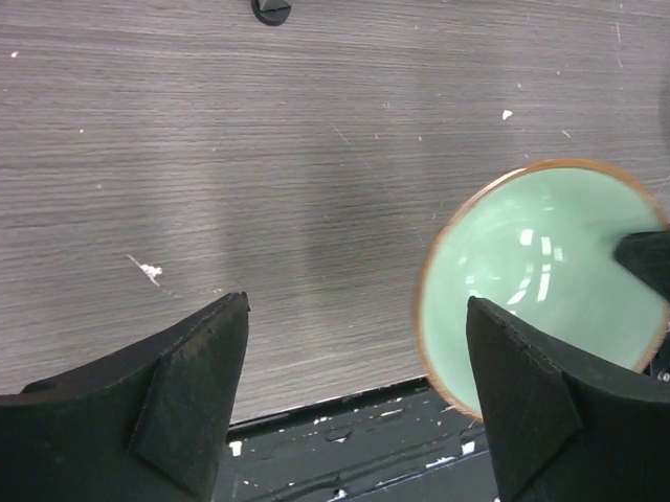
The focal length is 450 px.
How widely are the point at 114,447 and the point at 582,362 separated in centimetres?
8.6

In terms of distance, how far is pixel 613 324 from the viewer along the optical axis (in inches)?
7.95

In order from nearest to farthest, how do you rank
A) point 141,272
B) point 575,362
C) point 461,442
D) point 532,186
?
point 575,362 → point 532,186 → point 141,272 → point 461,442

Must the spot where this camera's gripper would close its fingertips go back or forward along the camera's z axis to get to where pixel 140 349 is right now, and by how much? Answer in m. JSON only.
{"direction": "back", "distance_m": 0.050}

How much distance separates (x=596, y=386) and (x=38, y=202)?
26.5cm

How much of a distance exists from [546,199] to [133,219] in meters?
0.214

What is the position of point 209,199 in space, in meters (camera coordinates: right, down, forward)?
(-0.073, -0.031, 0.272)

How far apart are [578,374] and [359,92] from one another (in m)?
0.259

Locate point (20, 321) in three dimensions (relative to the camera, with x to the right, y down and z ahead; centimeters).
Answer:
(-16.2, 3.7, 24.1)

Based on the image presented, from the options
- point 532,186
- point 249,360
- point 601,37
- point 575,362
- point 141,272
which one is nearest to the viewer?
point 575,362

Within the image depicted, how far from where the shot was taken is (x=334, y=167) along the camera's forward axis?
29.8 cm

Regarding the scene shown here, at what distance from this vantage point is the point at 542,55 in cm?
35.7

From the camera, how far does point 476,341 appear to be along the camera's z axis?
0.133m

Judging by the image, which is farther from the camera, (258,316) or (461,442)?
(461,442)

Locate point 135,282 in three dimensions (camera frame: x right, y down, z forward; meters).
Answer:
(-0.111, 0.018, 0.260)

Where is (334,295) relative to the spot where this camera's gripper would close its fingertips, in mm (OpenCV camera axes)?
(-7, 11, 152)

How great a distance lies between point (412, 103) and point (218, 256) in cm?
17.0

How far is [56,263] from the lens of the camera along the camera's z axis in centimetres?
24.6

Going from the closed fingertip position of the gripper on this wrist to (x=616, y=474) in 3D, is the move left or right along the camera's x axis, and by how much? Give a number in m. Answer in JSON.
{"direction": "right", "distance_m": 0.033}

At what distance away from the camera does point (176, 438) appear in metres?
0.095

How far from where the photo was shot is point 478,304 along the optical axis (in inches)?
5.26

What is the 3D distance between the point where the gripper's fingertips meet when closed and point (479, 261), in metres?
0.072

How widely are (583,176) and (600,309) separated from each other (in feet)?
0.224

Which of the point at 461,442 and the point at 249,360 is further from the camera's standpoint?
the point at 461,442

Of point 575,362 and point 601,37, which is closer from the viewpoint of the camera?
point 575,362

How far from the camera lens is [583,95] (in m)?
0.374

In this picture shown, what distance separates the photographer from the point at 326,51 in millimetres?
293
